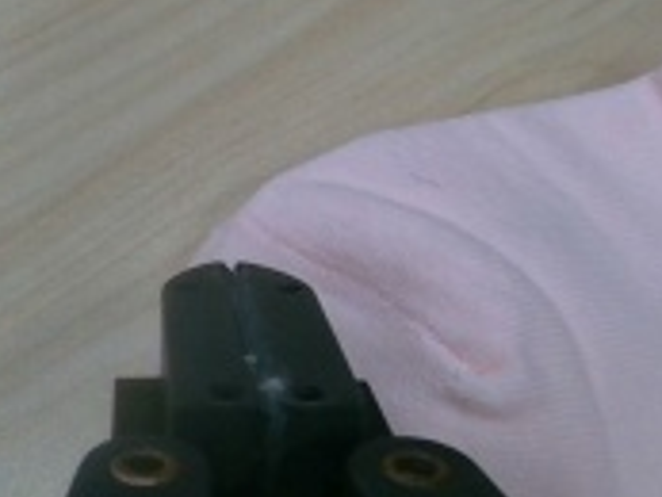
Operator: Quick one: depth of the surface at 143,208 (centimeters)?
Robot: Somewhere near 12.7 centimeters.
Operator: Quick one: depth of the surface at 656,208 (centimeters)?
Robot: Somewhere near 12.6 centimeters.
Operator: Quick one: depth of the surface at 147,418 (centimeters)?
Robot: Somewhere near 8.4 centimeters.
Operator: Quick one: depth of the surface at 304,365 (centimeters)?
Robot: Somewhere near 8.1 centimeters.
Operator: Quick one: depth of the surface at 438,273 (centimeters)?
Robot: Somewhere near 10.8 centimeters.
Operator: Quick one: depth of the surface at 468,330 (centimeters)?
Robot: Somewhere near 10.5 centimeters.
